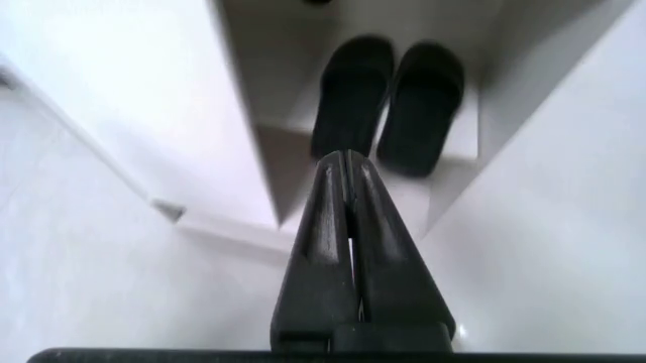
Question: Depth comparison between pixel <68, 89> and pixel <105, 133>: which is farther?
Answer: Pixel <105, 133>.

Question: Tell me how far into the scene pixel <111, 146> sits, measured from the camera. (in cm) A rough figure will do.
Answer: 39 centimetres.

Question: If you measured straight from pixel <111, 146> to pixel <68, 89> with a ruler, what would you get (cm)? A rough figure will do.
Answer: 10 centimetres.

